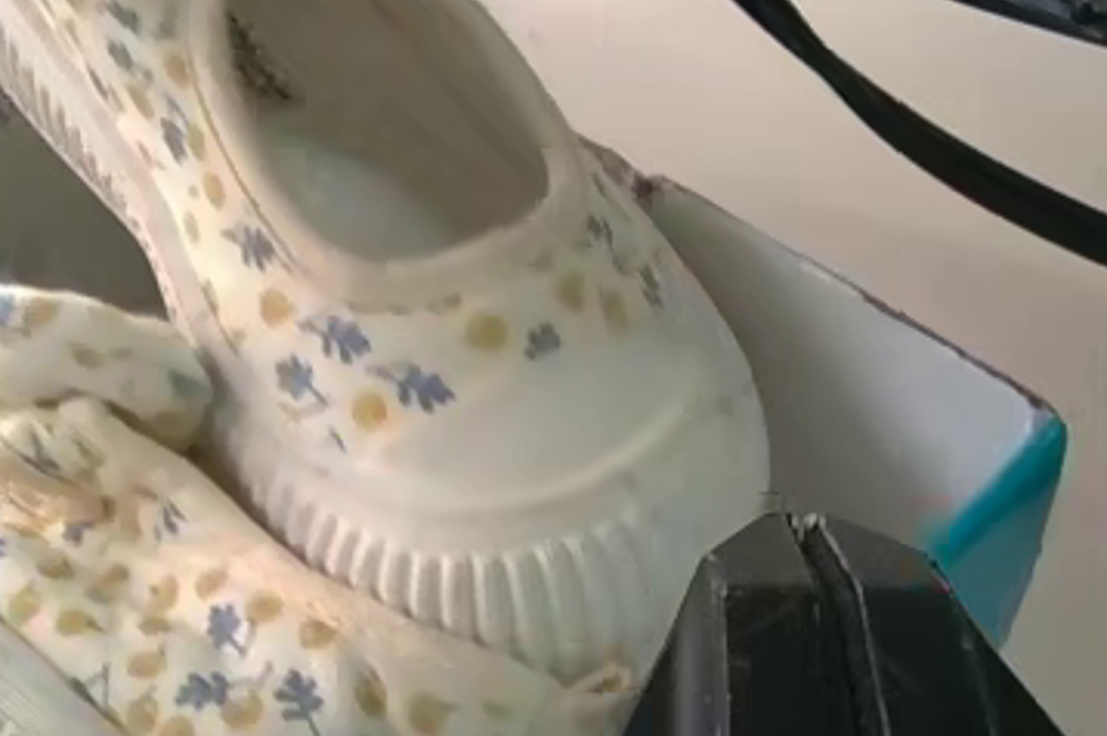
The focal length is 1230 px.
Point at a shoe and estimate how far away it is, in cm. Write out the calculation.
Position in the image: (487, 400)
Endpoints: (169, 300), (525, 64)
Size in the image = √((525 - 169)² + (300 - 64)²) = 427 px
True size ≈ 6.1 cm
Depth = focal length × true size / size in the image = 1230 × 6.1 / 427 = 17.6 cm
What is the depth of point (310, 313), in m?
0.161
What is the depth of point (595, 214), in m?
0.175
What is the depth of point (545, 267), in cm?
16.7
